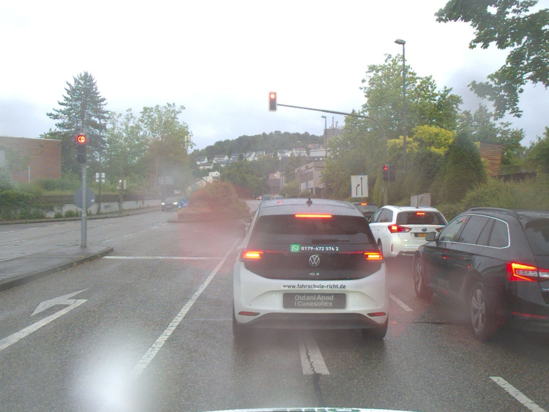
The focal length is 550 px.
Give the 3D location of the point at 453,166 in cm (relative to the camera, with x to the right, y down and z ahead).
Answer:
(846, -177, 2596)

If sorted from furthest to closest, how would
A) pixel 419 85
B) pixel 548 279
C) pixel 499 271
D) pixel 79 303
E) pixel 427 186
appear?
pixel 419 85, pixel 427 186, pixel 79 303, pixel 499 271, pixel 548 279

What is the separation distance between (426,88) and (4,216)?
41024 millimetres

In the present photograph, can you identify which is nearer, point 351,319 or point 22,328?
point 351,319

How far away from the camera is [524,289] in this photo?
18.4 feet

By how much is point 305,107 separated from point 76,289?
21.3m

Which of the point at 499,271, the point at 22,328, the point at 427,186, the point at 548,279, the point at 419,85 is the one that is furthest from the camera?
the point at 419,85

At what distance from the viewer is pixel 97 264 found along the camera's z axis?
13451 millimetres

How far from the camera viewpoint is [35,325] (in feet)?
22.3

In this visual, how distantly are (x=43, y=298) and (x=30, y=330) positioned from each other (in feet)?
7.40

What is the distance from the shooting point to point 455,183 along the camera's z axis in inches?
1006

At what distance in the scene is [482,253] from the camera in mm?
6531

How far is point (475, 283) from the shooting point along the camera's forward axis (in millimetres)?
5560

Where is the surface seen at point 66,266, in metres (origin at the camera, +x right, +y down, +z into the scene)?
(-4.53, 1.26, 12.20)

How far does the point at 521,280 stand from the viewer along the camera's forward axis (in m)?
5.57

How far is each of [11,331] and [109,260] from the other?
7.75 metres

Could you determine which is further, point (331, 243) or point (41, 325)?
point (41, 325)

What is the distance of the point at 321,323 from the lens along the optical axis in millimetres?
5666

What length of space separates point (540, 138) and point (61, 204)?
36.0 metres

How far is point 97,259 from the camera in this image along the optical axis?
14432mm

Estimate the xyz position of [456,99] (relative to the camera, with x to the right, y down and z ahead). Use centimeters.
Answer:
(1858, -1040, 5607)

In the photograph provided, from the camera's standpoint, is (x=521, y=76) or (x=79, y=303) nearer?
(x=79, y=303)

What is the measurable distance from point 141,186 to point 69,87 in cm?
1995
